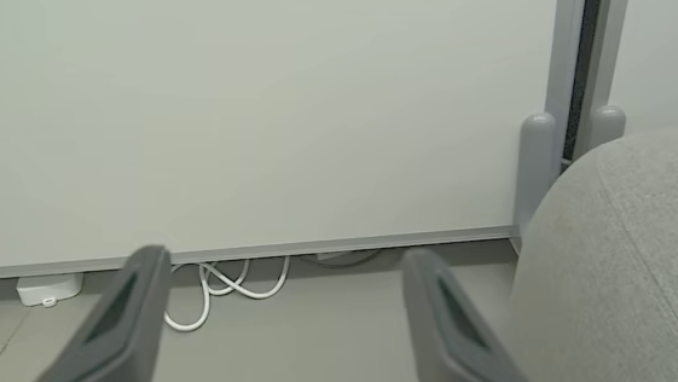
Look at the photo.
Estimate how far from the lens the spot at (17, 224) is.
approximately 30.6 in
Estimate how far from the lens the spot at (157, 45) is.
approximately 26.1 in
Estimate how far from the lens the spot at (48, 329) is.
approximately 31.7 in
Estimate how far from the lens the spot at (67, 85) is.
approximately 26.8 in
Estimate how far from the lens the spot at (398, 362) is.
approximately 28.2 in
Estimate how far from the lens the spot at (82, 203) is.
approximately 30.1 in
